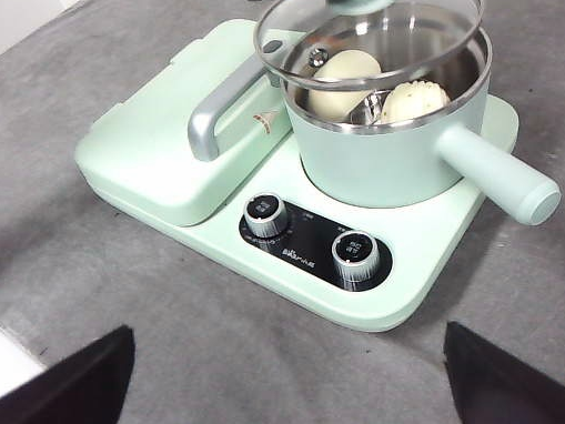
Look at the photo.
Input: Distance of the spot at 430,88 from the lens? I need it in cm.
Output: Approximately 37.4 cm
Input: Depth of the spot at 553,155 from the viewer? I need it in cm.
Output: Approximately 46.6 cm
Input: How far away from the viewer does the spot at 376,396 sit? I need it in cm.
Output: Approximately 35.8 cm
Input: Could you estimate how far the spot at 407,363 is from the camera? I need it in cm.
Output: Approximately 36.8 cm
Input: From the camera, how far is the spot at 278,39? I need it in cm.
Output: Approximately 40.4 cm
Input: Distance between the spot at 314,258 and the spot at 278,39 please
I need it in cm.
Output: Approximately 17.8 cm
